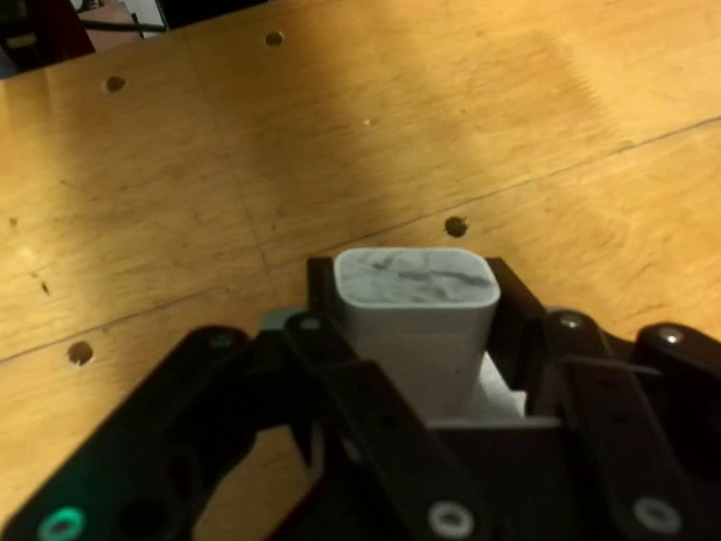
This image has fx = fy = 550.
Camera distance of the spot at (574, 173), in millimeters?

241 millimetres

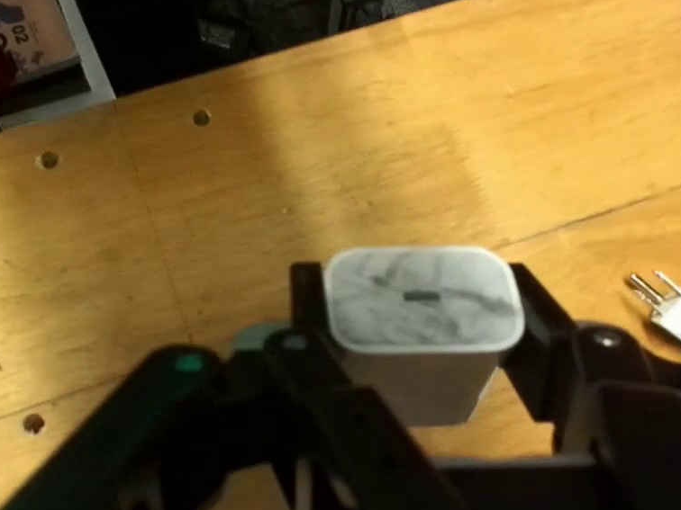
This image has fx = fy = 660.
Camera distance of the spot at (343, 343), in millimeters?

143 millimetres

